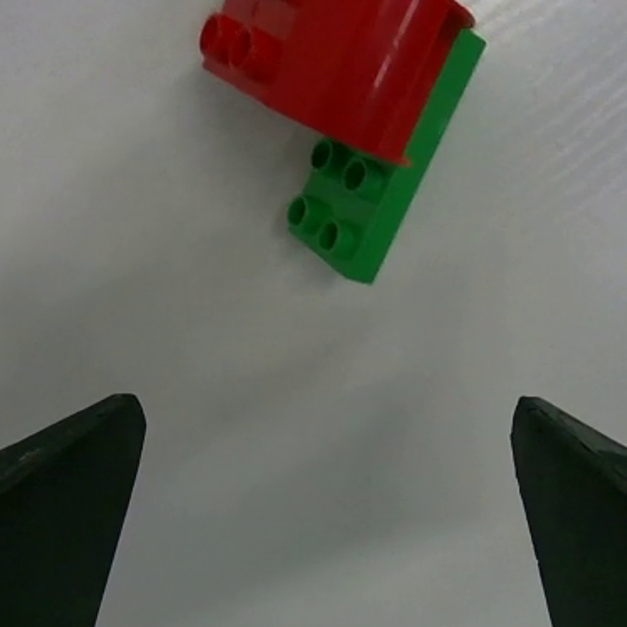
Input: Quick check: is the hand left or right of the green brick at (370,202) in the frame?
Output: Left.
Input: Which is it in the photo: is the green brick at (370,202) up or down from the red curved brick at (335,54)?
Output: Down.
